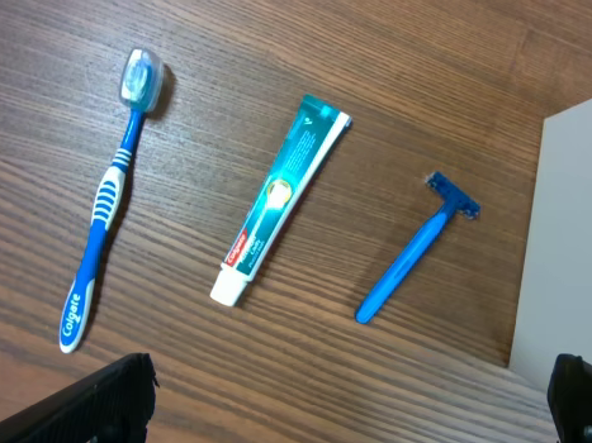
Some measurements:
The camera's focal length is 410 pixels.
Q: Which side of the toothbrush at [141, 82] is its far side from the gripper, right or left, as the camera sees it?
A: Left
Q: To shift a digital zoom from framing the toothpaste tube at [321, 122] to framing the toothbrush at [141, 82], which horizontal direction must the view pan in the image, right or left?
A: Left
